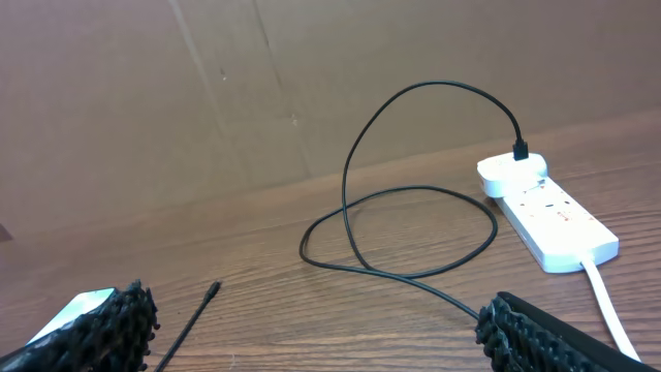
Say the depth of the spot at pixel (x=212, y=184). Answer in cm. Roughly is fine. 70 cm
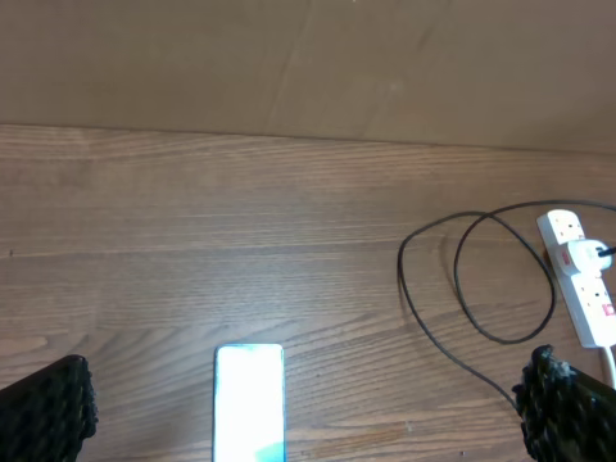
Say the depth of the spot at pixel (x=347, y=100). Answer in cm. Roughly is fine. 54 cm
